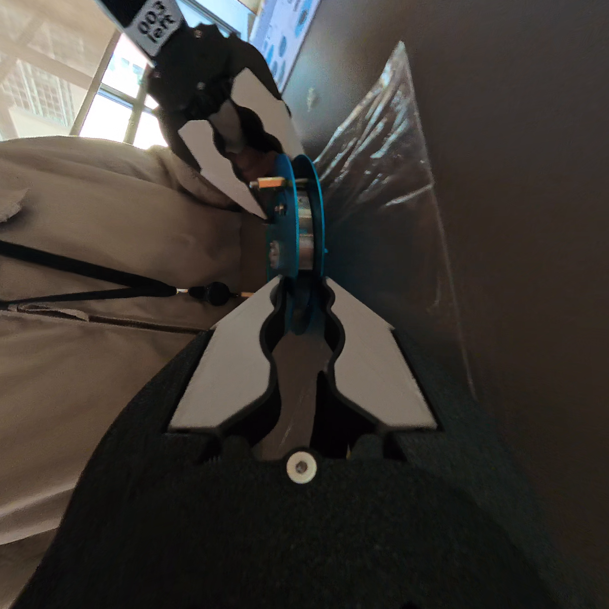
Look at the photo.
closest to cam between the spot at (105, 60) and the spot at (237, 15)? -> The spot at (105, 60)
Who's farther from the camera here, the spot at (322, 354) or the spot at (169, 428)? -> The spot at (322, 354)
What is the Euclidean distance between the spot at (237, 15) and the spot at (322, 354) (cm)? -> 517.8 cm
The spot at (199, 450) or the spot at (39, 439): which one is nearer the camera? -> The spot at (199, 450)
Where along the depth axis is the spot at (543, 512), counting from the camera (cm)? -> 7.0 cm
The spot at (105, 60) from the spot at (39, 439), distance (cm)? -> 310.3 cm
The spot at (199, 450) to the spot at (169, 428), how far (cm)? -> 1.1 cm
